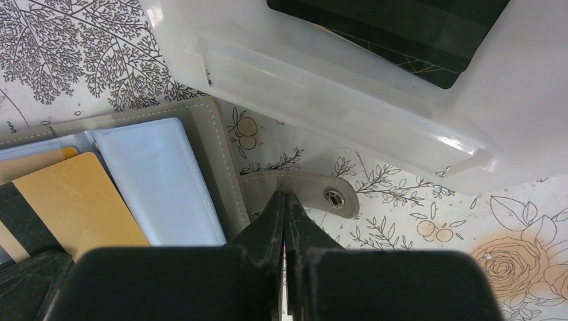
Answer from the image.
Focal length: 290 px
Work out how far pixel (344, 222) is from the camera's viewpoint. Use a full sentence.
The depth at pixel (344, 222) is 0.15 m.
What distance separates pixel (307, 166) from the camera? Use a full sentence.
From the lens, pixel (307, 166) is about 0.15 m away.
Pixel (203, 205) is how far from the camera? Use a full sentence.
From the lens, pixel (203, 205) is about 0.15 m away.
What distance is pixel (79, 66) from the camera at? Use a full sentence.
Pixel (79, 66) appears at a camera distance of 0.14 m.
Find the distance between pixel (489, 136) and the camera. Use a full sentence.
The image puts pixel (489, 136) at a depth of 0.13 m.
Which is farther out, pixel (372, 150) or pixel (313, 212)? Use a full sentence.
Between pixel (372, 150) and pixel (313, 212), the greater distance from the camera belongs to pixel (313, 212).
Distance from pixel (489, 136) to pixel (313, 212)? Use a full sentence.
The real-world distance between pixel (313, 212) and pixel (489, 136) is approximately 0.09 m.
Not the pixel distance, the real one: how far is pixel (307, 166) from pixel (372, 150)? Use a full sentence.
distance from pixel (307, 166) to pixel (372, 150) is roughly 0.05 m
